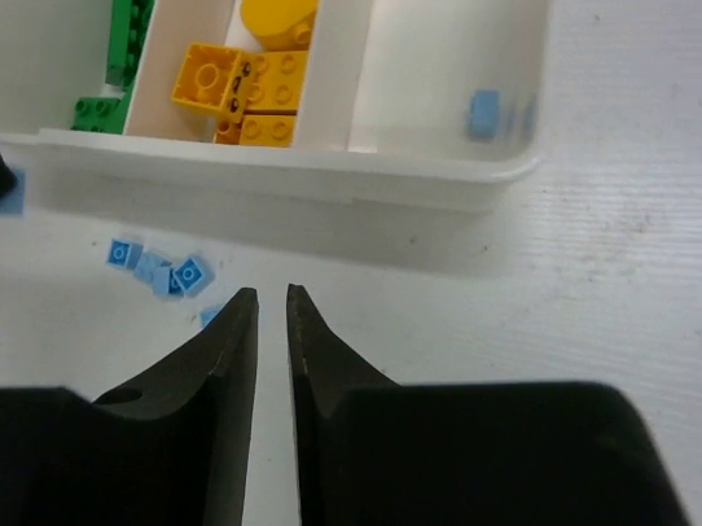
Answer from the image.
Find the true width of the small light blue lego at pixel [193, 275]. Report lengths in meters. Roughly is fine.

Roughly 0.02 m.

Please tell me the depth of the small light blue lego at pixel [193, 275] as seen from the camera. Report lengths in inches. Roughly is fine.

About 11 in.

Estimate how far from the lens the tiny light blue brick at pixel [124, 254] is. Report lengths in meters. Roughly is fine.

Roughly 0.30 m from the viewpoint.

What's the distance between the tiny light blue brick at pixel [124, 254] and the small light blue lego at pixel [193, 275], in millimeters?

~50 mm

